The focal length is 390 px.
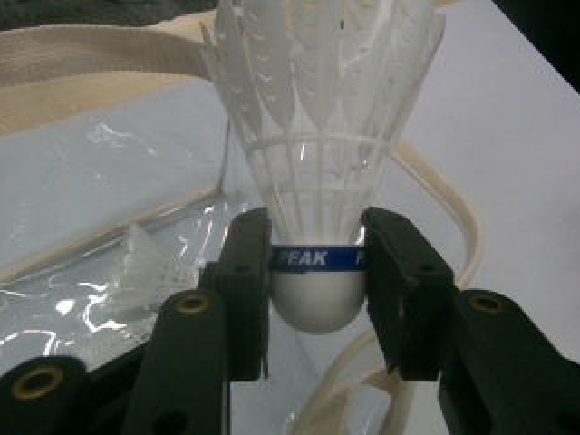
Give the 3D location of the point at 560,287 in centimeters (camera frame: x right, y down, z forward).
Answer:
(27.3, 7.0, 40.1)

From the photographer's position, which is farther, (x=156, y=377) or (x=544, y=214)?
(x=544, y=214)

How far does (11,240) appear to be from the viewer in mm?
291

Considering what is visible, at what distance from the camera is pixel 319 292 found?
0.303ft

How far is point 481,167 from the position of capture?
1.443ft

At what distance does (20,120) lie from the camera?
329mm

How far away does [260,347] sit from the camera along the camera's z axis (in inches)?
3.04

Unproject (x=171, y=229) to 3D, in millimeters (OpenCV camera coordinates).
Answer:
(-99, 10, 324)

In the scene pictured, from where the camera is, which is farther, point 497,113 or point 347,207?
point 497,113

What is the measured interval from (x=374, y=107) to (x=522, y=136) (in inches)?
18.53

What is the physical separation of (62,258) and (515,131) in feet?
1.639

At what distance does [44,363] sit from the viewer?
0.060 m

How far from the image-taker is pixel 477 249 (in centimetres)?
16.6

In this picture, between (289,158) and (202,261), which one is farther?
(202,261)

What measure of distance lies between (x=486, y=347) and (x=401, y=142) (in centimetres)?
14.7

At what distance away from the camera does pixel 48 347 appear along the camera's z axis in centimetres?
27.2

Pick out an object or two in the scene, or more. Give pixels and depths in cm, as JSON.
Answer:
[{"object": "white feather shuttlecock", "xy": [321, 136], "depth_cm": 9.1}]

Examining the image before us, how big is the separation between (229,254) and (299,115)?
3.5 cm
